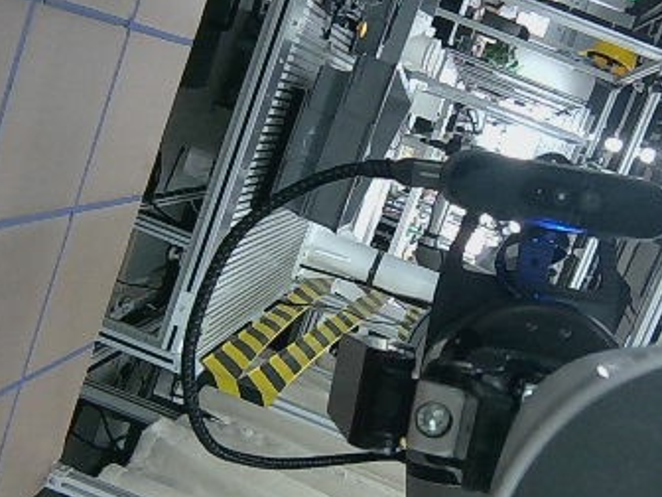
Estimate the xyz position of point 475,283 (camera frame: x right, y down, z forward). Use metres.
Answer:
(0.056, 0.013, 0.347)

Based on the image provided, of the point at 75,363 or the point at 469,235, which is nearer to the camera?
the point at 469,235

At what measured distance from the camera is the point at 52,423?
1.40 meters

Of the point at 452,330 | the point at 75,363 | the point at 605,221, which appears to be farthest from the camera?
the point at 75,363

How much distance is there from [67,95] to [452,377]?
870 millimetres

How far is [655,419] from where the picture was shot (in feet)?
0.83

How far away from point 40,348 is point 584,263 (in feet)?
3.26

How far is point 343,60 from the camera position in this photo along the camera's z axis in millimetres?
2328

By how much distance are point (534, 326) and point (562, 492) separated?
7.6 cm

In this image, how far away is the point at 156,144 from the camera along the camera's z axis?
1376 mm

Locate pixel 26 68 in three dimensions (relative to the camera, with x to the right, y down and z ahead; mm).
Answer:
(-299, -178, 939)

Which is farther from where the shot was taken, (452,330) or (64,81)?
(64,81)

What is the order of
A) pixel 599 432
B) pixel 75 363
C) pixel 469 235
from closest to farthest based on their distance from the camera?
pixel 599 432
pixel 469 235
pixel 75 363

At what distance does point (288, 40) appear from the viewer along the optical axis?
1.93 m

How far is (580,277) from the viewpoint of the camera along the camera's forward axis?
0.39 metres

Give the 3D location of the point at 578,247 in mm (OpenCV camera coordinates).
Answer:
(107, -1, 388)

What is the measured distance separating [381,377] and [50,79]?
0.80 meters

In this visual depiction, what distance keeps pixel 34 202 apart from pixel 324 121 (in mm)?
1120

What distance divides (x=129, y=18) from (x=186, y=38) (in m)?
0.21

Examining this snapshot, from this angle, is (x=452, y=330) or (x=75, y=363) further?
(x=75, y=363)

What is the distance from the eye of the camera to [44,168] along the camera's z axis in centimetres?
106.0

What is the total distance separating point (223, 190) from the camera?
6.462ft

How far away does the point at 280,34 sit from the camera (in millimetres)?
1903
